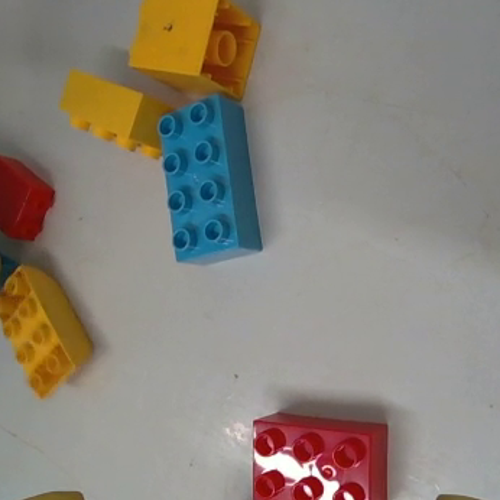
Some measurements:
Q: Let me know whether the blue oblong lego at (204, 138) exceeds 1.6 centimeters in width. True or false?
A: true
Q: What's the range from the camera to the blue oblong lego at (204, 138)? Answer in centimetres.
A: around 23.0 centimeters
